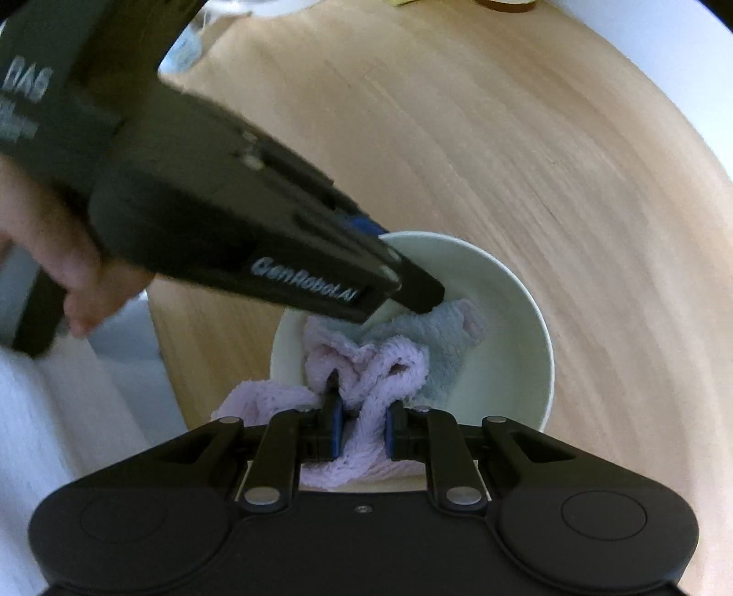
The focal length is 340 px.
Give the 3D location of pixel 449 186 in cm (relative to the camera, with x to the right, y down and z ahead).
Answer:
(6.5, -11.3, 26.8)

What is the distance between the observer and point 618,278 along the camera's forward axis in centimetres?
22.3

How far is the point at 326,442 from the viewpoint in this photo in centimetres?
9.4

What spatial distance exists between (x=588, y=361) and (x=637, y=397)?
59 millimetres

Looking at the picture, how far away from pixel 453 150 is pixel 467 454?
0.893ft

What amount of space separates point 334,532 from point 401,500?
15mm

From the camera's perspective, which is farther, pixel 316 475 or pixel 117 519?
pixel 316 475

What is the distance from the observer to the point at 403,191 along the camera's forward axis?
0.916 feet

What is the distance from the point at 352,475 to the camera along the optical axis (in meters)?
0.112

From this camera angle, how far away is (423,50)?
11.09 inches

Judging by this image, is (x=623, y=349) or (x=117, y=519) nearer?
(x=117, y=519)

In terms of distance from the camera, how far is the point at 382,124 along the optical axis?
0.950ft

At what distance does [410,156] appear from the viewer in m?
0.280

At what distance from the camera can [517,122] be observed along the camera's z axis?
254mm

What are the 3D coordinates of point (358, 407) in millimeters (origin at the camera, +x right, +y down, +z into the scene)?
(-5, 31, 119)

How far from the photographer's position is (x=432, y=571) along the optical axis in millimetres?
39

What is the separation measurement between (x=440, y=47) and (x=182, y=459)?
16.11 inches

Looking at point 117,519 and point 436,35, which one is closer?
point 117,519

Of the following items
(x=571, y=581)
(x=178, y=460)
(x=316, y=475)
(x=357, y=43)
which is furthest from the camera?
(x=357, y=43)

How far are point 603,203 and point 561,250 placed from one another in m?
0.064

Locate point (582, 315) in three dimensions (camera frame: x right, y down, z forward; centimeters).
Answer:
(16.6, -0.4, 23.2)

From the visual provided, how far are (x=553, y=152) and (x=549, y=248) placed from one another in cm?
9.3

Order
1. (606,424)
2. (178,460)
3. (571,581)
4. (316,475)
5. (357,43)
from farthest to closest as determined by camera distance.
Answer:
1. (357,43)
2. (606,424)
3. (316,475)
4. (178,460)
5. (571,581)
